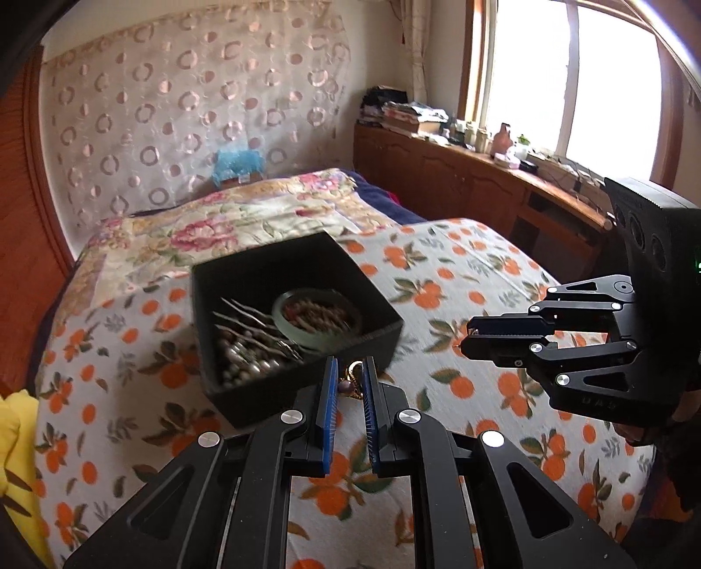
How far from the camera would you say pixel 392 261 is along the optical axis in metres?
0.31

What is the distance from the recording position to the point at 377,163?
6.097 feet

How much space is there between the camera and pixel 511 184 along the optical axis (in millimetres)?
1040

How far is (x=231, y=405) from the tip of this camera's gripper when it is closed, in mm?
72

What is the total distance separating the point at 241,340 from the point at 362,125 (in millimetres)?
2134

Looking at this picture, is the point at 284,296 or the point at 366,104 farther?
the point at 366,104

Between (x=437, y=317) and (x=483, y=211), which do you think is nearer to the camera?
(x=437, y=317)

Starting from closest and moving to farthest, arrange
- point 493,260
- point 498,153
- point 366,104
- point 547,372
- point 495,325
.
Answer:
point 547,372 → point 495,325 → point 493,260 → point 498,153 → point 366,104

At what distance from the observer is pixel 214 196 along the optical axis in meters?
1.12

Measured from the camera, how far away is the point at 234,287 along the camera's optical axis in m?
0.22

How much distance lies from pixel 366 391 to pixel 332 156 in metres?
2.21

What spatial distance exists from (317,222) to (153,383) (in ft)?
2.87

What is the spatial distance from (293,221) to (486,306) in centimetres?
84.0

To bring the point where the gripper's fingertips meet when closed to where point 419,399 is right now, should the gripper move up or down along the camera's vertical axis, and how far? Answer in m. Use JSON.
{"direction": "down", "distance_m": 0.041}

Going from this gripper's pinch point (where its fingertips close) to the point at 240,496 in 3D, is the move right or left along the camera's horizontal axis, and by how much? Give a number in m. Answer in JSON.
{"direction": "left", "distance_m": 0.024}

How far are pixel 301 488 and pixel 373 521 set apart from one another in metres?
0.05

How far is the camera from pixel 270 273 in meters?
0.23

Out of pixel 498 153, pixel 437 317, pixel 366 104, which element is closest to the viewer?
pixel 437 317

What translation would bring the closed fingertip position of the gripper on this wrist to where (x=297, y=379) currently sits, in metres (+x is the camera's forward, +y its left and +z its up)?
(0.017, 0.030, -0.012)

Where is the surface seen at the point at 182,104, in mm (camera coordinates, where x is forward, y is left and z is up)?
(1168, 1098, 1272)

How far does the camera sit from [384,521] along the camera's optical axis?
0.395 ft

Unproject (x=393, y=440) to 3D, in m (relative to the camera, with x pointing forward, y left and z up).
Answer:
(0.072, -0.013, -0.043)

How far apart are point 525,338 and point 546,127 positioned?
5.929 feet

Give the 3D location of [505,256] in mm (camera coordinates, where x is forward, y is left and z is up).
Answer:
(348, -230, 61)

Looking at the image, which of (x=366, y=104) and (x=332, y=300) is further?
(x=366, y=104)

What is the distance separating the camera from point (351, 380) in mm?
130

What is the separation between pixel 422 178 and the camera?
5.042ft
